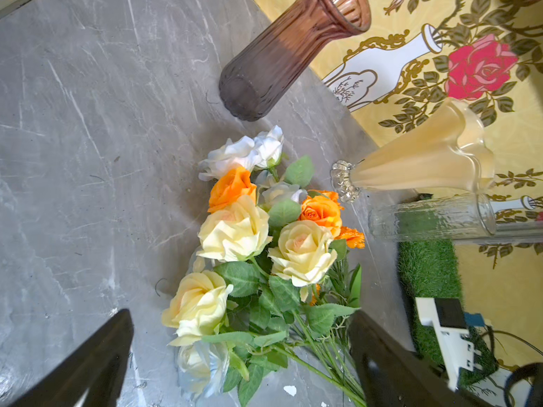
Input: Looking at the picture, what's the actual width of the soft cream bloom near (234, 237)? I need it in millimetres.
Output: 59 millimetres
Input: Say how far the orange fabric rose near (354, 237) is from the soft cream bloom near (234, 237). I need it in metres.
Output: 0.212 metres
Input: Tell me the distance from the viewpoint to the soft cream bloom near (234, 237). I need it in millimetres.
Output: 254 millimetres
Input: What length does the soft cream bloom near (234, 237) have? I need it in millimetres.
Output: 87 millimetres
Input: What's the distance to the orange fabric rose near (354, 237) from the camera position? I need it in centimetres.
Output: 36.1 centimetres
